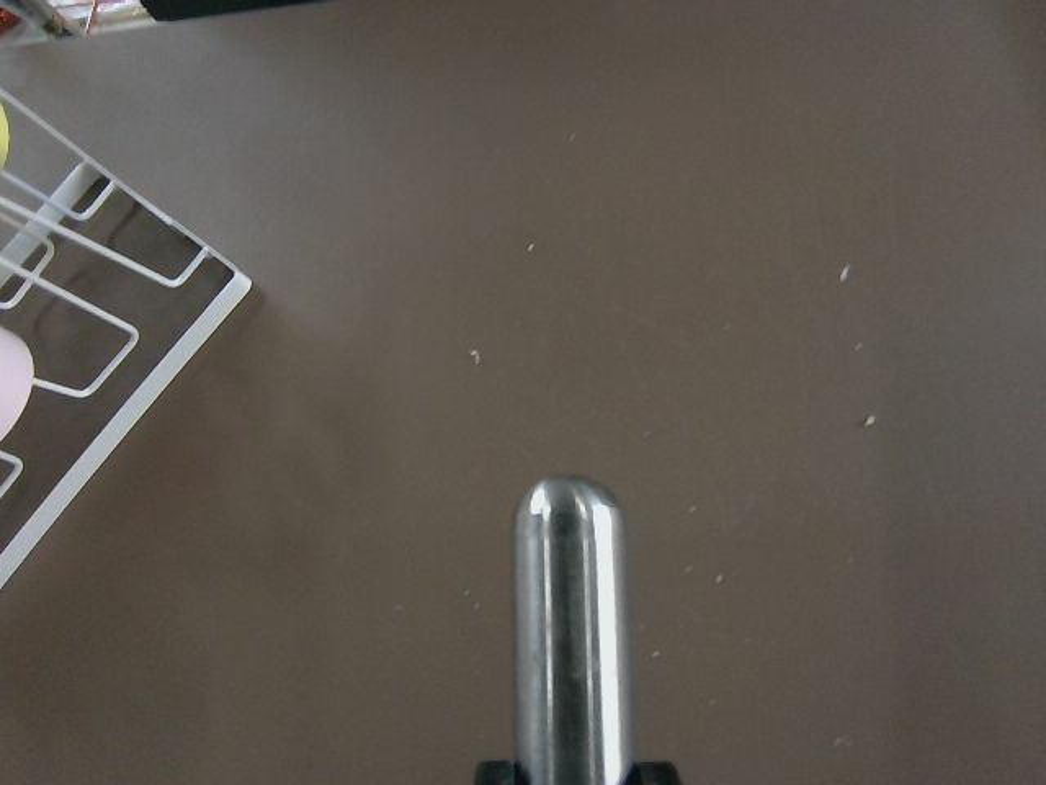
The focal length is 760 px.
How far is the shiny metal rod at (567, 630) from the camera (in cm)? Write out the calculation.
Real size ≈ 2.0 cm
Endpoints: (517, 631), (627, 630)
Size in the image = √((627 − 517)² + (631 − 630)²) = 110 px
Distance from the camera = focal length × real size / size in the image = 760 × 2.0 / 110 = 13.8 cm
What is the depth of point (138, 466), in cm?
37.6
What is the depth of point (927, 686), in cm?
29.2
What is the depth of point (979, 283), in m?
0.332
